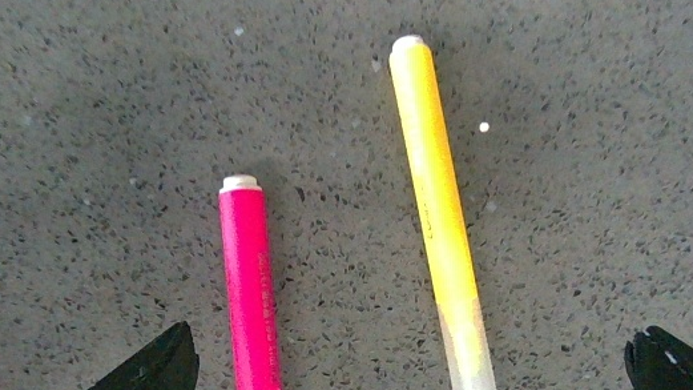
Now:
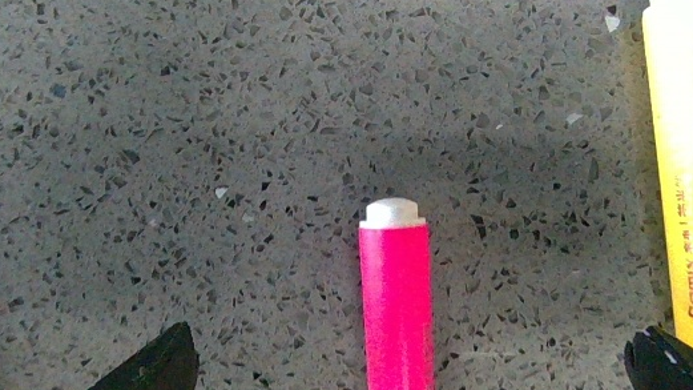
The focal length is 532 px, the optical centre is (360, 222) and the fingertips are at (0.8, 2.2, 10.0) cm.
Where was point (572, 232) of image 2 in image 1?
[360, 194]
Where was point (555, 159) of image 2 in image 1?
[346, 149]
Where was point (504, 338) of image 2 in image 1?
[321, 266]
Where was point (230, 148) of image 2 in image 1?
[139, 151]
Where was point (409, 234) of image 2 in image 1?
[250, 195]
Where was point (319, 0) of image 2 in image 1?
[194, 58]
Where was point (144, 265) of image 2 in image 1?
[80, 231]
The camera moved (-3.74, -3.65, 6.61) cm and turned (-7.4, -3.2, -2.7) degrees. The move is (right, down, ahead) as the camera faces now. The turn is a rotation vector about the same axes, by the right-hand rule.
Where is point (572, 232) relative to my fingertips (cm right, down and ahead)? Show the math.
Same point in image 1: (360, 194)
Lens distortion: small
With the camera's turn undone = (360, 194) rotated by (7.4, 3.2, 2.7) degrees = (393, 125)
Shift in x = 393 - 572 = -179 px
Pixels from centre = 393 - 360 = 33 px
Depth = (focal length × move right - pixels from centre × move ahead) / shift = (532 × (-3.74) - 33 × 6.61) / (-179) = (-1989.68 - 218.13) / (-179) = -2207.81 / (-179) = 12.3 cm
Right of the camera = (x - centre x) × depth / focal length = (572 - 360) × 12.3 / 532 = 4.9 cm
Down from the camera = (y - centre y) × depth / focal length = (232 - 222) × 12.3 / 532 = 0.2 cm
From the fingertips = (right, down, depth) - fingertips = (4.9, 0.2, 12.3) - (0.8, 2.2, 10.0) = (4.1, -2.0, 2.3) cm
If I closed now, would that point be between the fingertips? no
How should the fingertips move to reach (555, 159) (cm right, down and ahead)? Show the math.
Same point in image 1: (346, 149)
Lens distortion: small
With the camera's turn undone = (346, 149) rotated by (7.4, 3.2, 2.7) degrees = (381, 77)
Shift in x = 381 - 555 = -174 px
Pixels from centre = 381 - 360 = 21 px
Depth = (focal length × move right - pixels from centre × move ahead) / shift = (532 × (-3.74) - 21 × 6.61) / (-174) = (-1989.68 - 138.81) / (-174) = -2128.49 / (-174) = 12.2 cm
Right of the camera = (x - centre x) × depth / focal length = (555 - 360) × 12.2 / 532 = 4.5 cm
Down from the camera = (y - centre y) × depth / focal length = (159 - 222) × 12.2 / 532 = -1.4 cm
From the fingertips = (right, down, depth) - fingertips = (4.5, -1.4, 12.2) - (0.8, 2.2, 10.0) = (3.7, -3.6, 2.2) cm
If I closed now, would that point be between the fingertips? no
